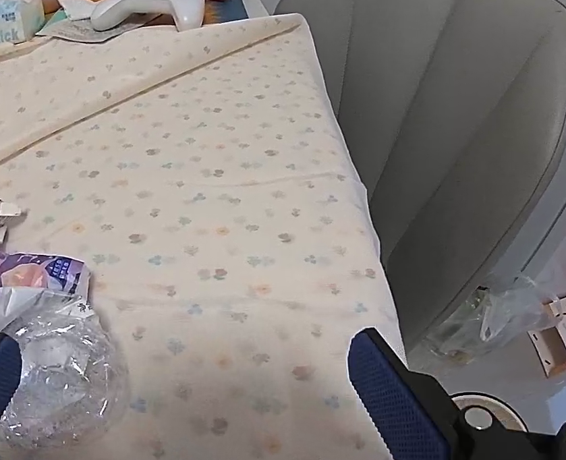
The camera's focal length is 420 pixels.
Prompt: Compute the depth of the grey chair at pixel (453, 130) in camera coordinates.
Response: 50.1 cm

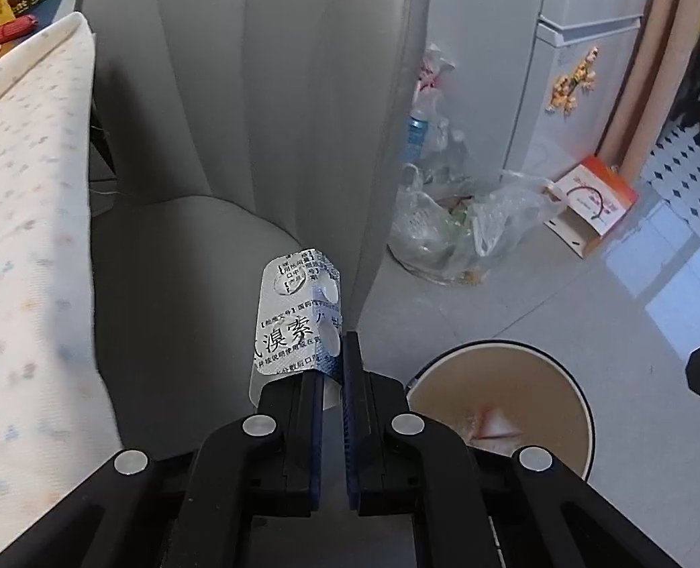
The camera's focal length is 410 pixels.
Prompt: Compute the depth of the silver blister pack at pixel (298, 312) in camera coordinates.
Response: 11.4 cm

